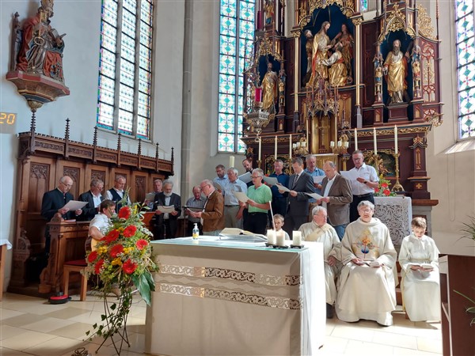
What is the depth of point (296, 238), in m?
3.102
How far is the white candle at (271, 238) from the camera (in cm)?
311.3
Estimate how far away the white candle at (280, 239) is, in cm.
304.5
